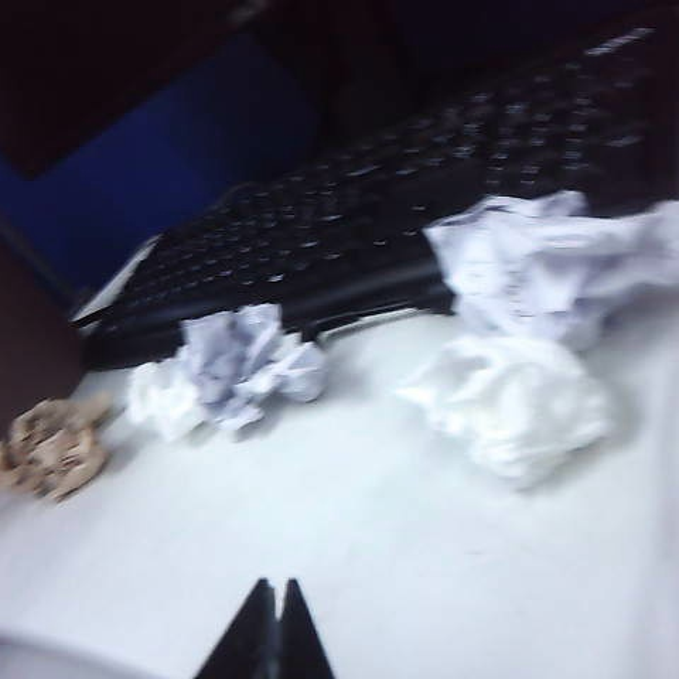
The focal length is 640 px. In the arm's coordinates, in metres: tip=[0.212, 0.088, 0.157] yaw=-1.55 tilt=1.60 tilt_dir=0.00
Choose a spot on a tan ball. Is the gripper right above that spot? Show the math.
Tan ball: at (45, 446)
Going straight down, the gripper lands: below the image
Error right in the image ≈ -0.219 m
Error up in the image ≈ 0.221 m
Image right, in the arm's axes = (cos(yaw), sin(yaw)) = (cos(-1.55), sin(-1.55)) = (0.021, -1.000)
Image up, in the arm's axes = (-sin(yaw), cos(yaw)) = (1.000, 0.021)
Move = error right × image right + error up × image up = -0.219 × (0.021, -1.000) + 0.221 × (1.000, 0.021) = (0.216, 0.224) m
Target = tip + move = (0.212, 0.088) + (0.216, 0.224) = (0.428, 0.312) m
Distance to move = √(0.216² + 0.224²) = 0.311 m
Lined up (within 0.02 m)? 0.311 ≥ 0.02, so no
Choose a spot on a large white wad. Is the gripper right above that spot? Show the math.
Large white wad: at (512, 403)
Going straight down, the gripper lands: below the image
Error right in the image ≈ 0.034 m
Error up in the image ≈ 0.084 m
Image right, in the arm's axes = (cos(yaw), sin(yaw)) = (cos(-1.55), sin(-1.55)) = (0.021, -1.000)
Image up, in the arm's axes = (-sin(yaw), cos(yaw)) = (1.000, 0.021)
Move = error right × image right + error up × image up = 0.034 × (0.021, -1.000) + 0.084 × (1.000, 0.021) = (0.085, -0.032) m
Target = tip + move = (0.212, 0.088) + (0.085, -0.032) = (0.297, 0.056) m
Distance to move = √(0.085² + (-0.032)²) = 0.091 m
Lined up (within 0.02 m)? 0.091 ≥ 0.02, so no
